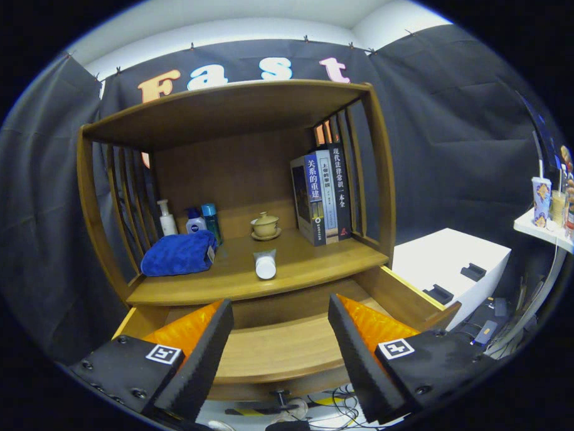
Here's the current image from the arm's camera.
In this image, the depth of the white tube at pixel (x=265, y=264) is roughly 14.3 inches.
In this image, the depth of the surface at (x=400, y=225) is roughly 40.2 inches.
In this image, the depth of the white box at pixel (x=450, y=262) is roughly 18.6 inches.
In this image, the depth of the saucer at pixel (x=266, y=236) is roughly 23.6 inches.
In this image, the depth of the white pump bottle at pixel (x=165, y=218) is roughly 22.0 inches.
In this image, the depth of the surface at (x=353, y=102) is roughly 15.4 inches.
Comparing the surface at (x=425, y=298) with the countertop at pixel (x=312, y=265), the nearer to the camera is the surface at (x=425, y=298).
